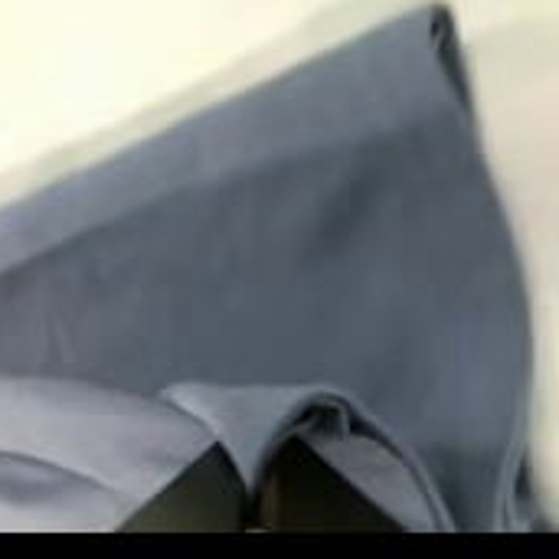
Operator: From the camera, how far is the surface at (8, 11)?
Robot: 29 cm.
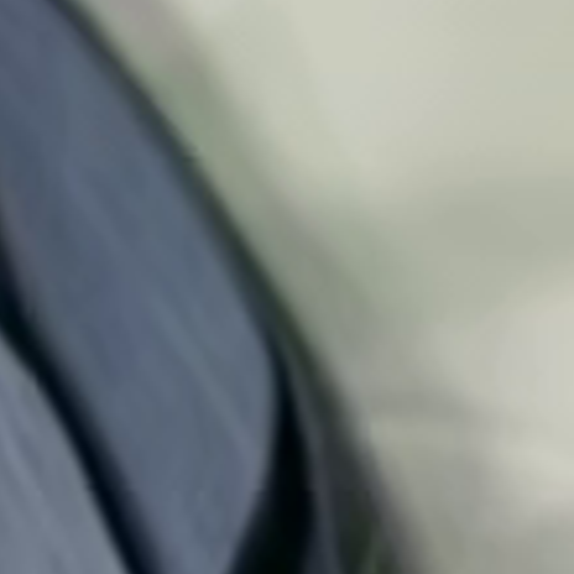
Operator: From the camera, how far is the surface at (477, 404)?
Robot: 14 cm.
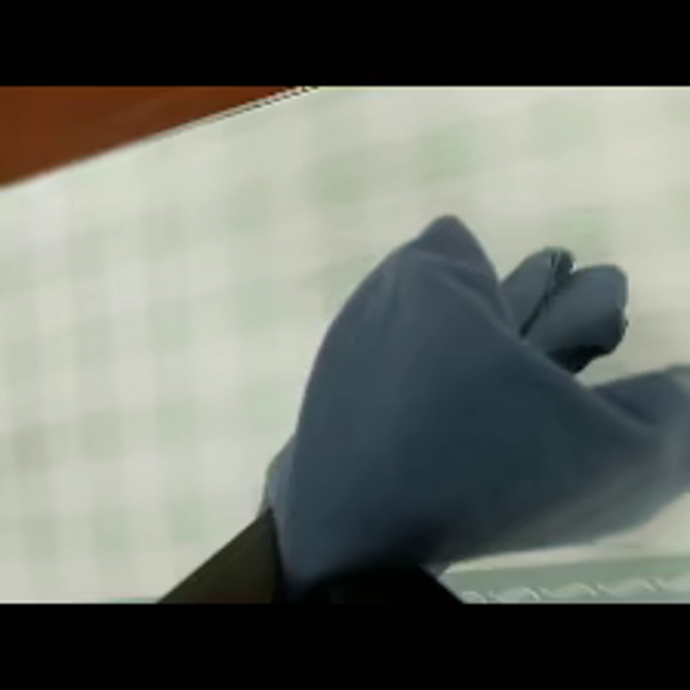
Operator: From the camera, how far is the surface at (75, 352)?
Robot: 63 cm.
